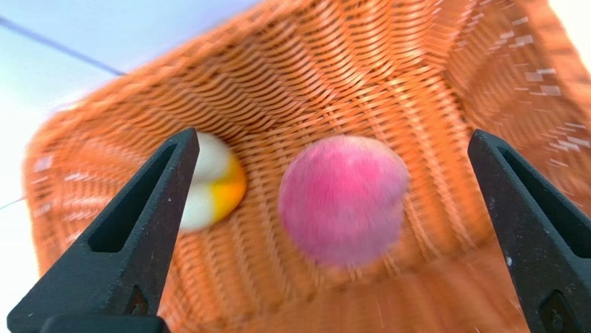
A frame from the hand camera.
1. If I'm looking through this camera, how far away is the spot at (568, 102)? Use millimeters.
About 152 millimeters.
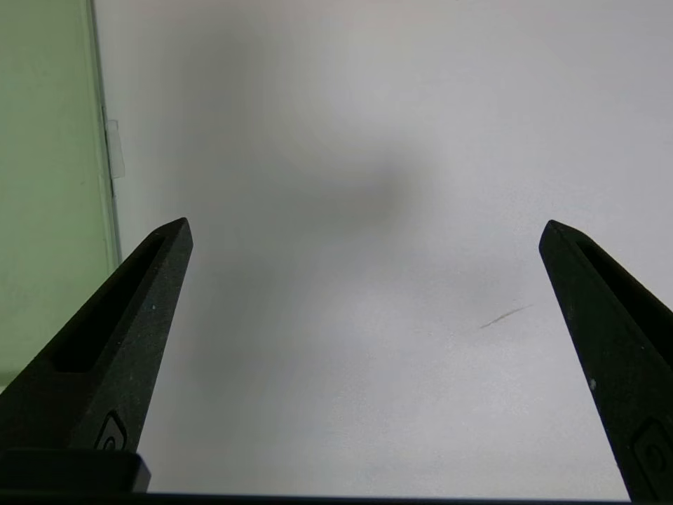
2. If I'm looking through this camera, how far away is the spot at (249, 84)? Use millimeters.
About 235 millimeters.
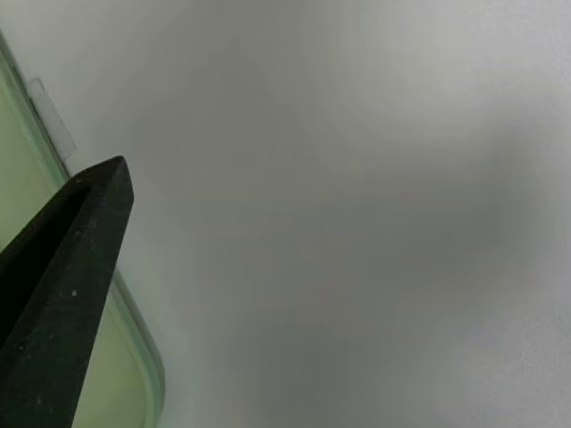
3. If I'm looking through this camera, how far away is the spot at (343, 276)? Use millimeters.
About 225 millimeters.
